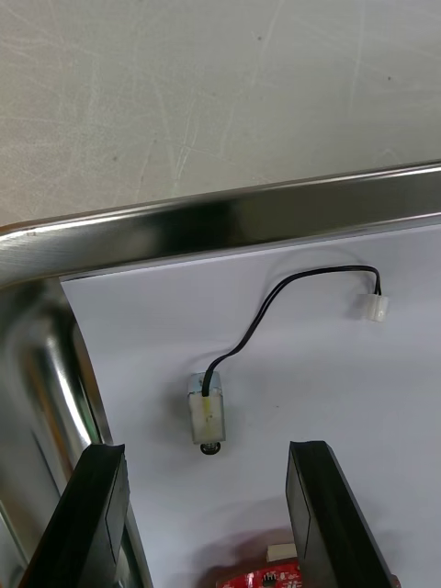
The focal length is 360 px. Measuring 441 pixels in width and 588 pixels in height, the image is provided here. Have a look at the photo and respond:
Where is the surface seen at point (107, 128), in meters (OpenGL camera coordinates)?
(-0.028, 0.042, -0.096)

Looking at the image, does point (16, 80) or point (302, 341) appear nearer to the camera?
point (16, 80)

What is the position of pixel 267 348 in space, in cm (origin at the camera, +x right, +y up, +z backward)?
(1.8, -2.1, -11.9)

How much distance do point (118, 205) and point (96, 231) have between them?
0.03 m

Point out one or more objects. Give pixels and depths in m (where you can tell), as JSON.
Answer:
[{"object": "black cable", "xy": [266, 307]}, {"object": "metal tray", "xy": [230, 216], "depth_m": 0.077}, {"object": "white plug", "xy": [371, 307], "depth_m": 0.115}, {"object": "pale block", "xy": [207, 416], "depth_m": 0.114}]

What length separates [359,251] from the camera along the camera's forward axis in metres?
0.11

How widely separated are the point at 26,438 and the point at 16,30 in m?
0.11

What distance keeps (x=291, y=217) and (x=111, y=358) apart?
73mm

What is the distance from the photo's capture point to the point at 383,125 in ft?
0.33

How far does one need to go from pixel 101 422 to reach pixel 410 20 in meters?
0.15

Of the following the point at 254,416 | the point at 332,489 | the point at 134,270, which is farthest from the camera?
the point at 254,416

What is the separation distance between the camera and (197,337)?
11.5cm

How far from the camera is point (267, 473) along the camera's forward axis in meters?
0.14

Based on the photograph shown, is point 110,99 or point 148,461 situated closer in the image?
point 110,99

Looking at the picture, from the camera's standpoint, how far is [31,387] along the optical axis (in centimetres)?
10.5

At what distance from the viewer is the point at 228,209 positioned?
0.250ft

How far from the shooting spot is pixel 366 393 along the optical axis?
12.8 centimetres

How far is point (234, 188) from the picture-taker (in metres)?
0.10
